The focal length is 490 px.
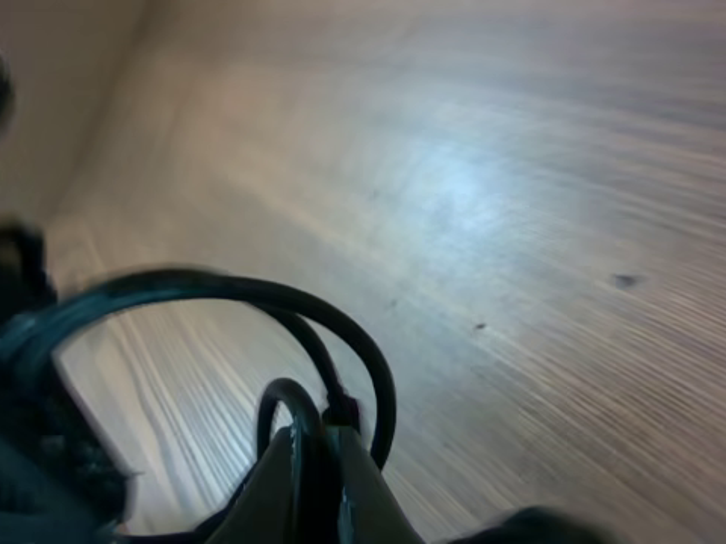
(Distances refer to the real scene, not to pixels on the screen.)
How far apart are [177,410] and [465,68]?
37.7 cm

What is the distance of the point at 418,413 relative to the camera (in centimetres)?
30.5

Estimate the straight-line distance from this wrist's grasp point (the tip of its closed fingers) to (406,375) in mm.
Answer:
226

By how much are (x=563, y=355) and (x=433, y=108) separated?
19.3cm

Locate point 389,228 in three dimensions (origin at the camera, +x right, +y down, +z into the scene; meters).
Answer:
(0.018, -0.031, 0.351)

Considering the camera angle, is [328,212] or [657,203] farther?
[328,212]

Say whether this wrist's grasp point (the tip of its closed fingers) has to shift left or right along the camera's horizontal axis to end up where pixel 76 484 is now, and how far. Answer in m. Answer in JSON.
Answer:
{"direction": "left", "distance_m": 0.057}

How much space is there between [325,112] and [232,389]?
25.0cm

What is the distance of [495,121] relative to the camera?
1.060 feet

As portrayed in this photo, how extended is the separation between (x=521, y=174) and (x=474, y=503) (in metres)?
0.19

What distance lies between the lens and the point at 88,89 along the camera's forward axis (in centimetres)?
72.4

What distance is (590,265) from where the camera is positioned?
0.27 m

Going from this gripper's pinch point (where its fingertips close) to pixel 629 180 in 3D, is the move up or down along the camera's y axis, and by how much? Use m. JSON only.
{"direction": "up", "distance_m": 0.083}

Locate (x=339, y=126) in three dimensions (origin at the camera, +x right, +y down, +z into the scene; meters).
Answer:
(-0.020, -0.121, 0.407)

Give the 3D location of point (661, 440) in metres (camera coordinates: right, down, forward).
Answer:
(0.135, 0.077, 0.234)

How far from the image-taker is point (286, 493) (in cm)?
6.6

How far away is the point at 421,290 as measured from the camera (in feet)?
1.06

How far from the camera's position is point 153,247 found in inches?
21.24

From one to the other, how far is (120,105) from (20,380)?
0.70 metres

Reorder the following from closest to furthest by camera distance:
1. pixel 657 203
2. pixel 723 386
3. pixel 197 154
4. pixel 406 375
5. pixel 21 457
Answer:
pixel 21 457 → pixel 723 386 → pixel 657 203 → pixel 406 375 → pixel 197 154

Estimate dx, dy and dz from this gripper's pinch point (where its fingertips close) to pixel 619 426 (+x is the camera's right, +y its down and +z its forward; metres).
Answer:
(0.130, 0.039, 0.149)

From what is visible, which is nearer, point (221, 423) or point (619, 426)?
point (619, 426)

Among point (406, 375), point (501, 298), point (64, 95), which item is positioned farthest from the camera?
point (64, 95)

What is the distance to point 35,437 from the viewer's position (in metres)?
0.11

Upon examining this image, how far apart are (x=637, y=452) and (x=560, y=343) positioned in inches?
2.35

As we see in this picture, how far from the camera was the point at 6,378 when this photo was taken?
0.367 feet

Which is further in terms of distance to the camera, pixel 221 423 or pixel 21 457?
pixel 221 423
